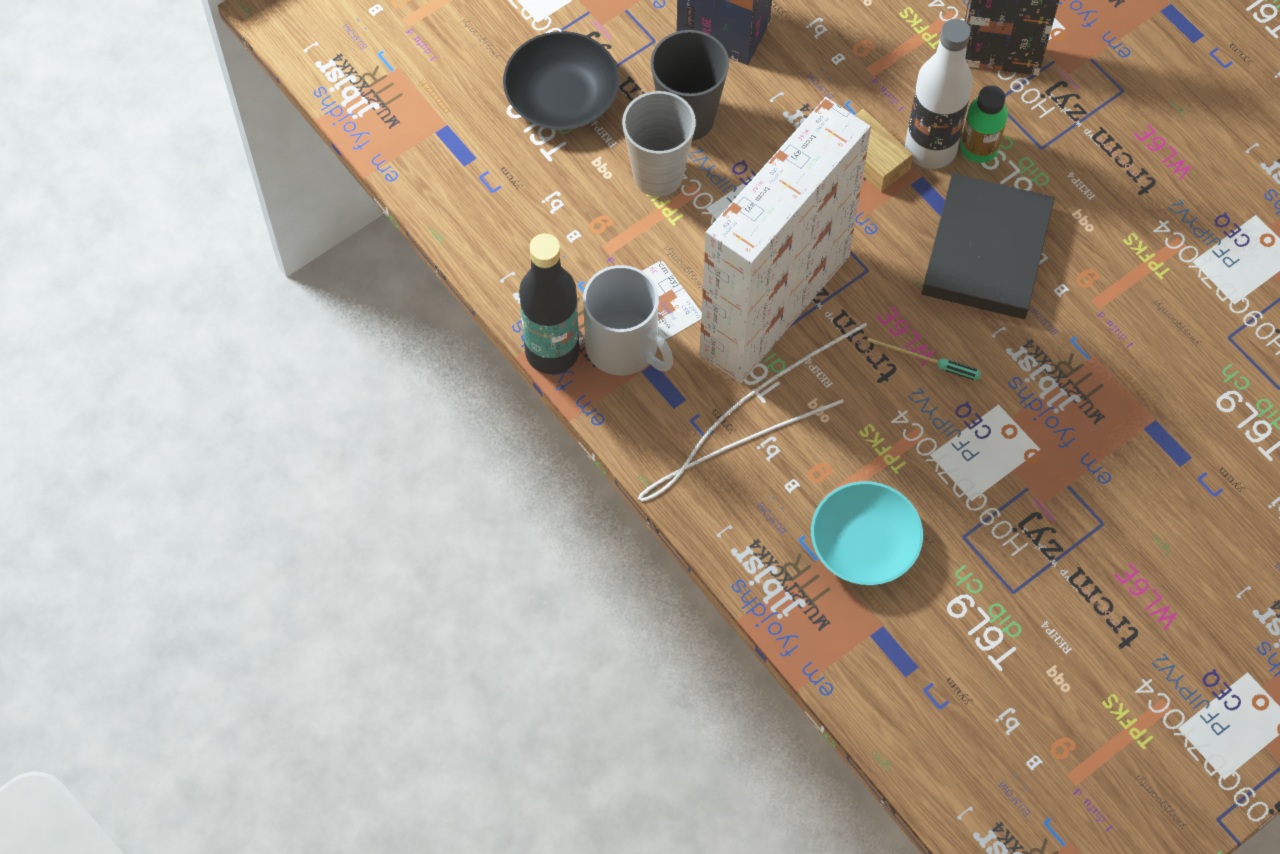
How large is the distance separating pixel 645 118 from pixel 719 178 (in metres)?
0.117

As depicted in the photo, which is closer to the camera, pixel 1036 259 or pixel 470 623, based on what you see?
pixel 1036 259

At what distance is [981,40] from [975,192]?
0.186 metres

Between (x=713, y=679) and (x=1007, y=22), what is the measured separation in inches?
38.21

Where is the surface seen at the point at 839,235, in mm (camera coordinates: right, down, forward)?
(216, -207, 2522)

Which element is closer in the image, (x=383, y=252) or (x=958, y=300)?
(x=958, y=300)

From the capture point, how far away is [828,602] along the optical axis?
2.441 m

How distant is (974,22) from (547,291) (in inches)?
24.33

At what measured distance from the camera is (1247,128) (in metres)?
2.686

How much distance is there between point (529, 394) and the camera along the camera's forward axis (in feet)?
10.740

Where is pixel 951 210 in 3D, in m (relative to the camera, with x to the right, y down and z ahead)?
(0.348, -0.242, 2.611)

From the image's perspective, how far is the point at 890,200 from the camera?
8.680ft

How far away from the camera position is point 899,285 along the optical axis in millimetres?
2600

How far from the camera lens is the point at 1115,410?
2.535m

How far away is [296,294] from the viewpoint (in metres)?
3.340

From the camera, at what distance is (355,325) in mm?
3319

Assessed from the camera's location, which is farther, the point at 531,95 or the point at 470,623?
the point at 470,623
